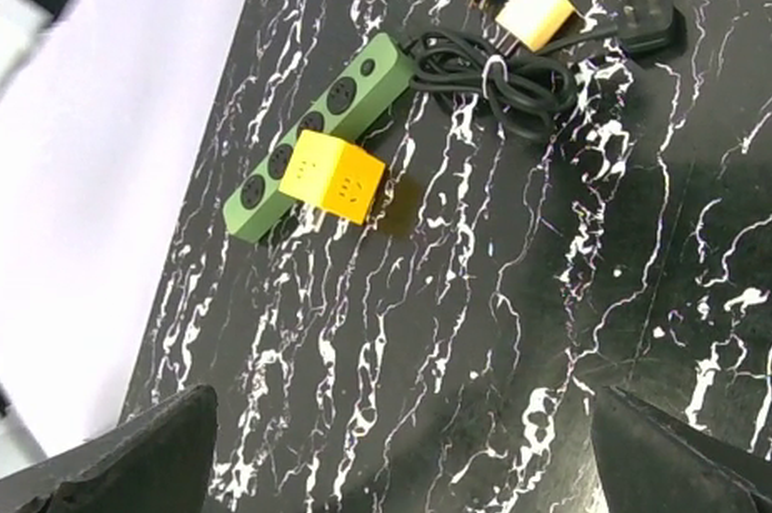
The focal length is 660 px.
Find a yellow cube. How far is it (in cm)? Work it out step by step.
Location: (330, 175)
Edge pixels: (290, 158), (375, 192)
Span in pixels = √((375 − 290)² + (192 − 158)²) = 92 px
Real span ≈ 7.9 cm
Distance from the camera = focal length × real span ÷ span in pixels = 660 × 7.9 ÷ 92 = 56.7 cm
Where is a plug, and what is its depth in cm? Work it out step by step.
Location: (646, 14)
Edge pixels: (617, 23), (676, 23)
Span in pixels = 676 − 617 = 59 px
Real span ≈ 3.8 cm
Distance from the camera = focal length × real span ÷ span in pixels = 660 × 3.8 ÷ 59 = 42.5 cm
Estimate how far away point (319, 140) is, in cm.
55.3
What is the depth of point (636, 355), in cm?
40.8
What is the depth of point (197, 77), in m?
0.830
